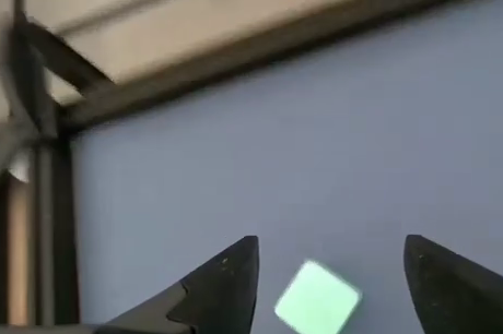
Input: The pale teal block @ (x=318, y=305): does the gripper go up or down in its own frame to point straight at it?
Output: Down.
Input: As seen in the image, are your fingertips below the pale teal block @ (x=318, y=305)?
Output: No.
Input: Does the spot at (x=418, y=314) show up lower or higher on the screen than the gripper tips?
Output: Lower.
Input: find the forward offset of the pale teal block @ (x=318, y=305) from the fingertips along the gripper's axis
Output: 0.04m.
